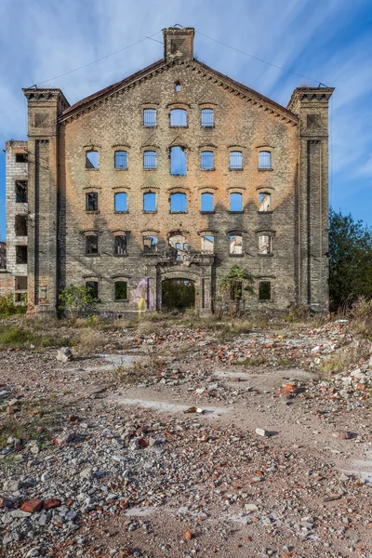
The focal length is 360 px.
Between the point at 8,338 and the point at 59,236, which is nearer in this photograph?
the point at 8,338

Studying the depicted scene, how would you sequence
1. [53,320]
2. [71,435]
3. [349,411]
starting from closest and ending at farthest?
[71,435], [349,411], [53,320]

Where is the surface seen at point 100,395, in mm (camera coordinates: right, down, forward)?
(-1657, 2273, 7023)

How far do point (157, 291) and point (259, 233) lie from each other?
702cm

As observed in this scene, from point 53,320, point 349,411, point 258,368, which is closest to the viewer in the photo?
point 349,411

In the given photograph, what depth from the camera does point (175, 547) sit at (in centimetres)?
309

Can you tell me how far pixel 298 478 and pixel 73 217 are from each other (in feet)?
66.0

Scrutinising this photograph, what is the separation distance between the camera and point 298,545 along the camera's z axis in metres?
3.10

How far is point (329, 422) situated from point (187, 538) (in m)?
3.37

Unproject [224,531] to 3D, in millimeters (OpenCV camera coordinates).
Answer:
(349, 2281, 3258)

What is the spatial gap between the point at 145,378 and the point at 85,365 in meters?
2.34

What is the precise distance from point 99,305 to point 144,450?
1712 cm

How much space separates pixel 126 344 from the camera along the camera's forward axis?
12633 mm

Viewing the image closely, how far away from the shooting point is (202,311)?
2134cm

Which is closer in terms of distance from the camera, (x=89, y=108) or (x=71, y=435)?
(x=71, y=435)

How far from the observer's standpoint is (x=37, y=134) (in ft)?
69.7

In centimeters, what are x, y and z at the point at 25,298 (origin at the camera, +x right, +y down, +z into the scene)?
(-1047, 131, 2355)

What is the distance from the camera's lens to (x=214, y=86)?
2189 centimetres

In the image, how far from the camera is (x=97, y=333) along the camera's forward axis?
49.2ft

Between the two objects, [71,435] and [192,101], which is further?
[192,101]

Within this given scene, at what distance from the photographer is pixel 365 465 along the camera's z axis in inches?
173

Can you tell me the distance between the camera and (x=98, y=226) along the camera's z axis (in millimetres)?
21531

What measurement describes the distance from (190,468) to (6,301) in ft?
73.7
